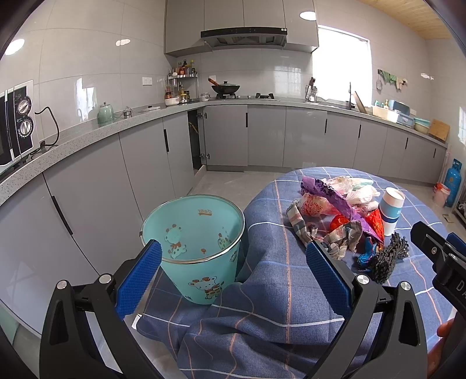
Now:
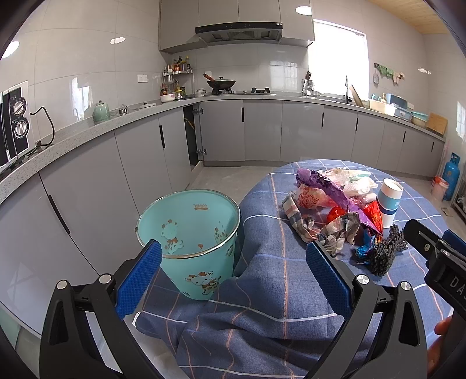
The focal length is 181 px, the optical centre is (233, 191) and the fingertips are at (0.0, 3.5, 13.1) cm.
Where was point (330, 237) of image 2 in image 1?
[333, 245]
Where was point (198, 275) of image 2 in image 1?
[201, 280]
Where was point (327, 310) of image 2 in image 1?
[329, 315]
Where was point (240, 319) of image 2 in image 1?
[243, 324]
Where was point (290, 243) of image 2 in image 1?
[294, 250]
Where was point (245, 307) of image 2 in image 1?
[248, 312]
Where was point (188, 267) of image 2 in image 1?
[191, 272]
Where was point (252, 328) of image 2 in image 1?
[254, 333]
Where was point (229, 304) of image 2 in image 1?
[232, 309]
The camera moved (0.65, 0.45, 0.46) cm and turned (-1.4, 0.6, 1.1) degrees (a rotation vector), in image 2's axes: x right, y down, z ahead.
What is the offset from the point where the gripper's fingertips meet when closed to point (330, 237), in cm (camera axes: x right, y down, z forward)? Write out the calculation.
Same point in image 1: (333, 245)
Lens distortion: too large to triangulate
Estimated depth ~ 23.3 cm
Right of the camera ~ 14.4 cm
Down from the camera ~ 6.8 cm
Offset = (right, down, depth) - fingertips = (14.4, 6.8, 23.3) - (0.0, 3.5, 13.1) = (14.4, 3.3, 10.2) cm
Between the fingers? no
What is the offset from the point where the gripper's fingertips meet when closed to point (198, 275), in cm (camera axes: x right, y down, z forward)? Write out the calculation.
Same point in image 1: (201, 280)
Lens distortion: too large to triangulate
Estimated depth ~ 31.6 cm
Right of the camera ~ -6.8 cm
Down from the camera ~ 16.1 cm
Offset = (right, down, depth) - fingertips = (-6.8, 16.1, 31.6) - (0.0, 3.5, 13.1) = (-6.8, 12.6, 18.5) cm
Between the fingers? no
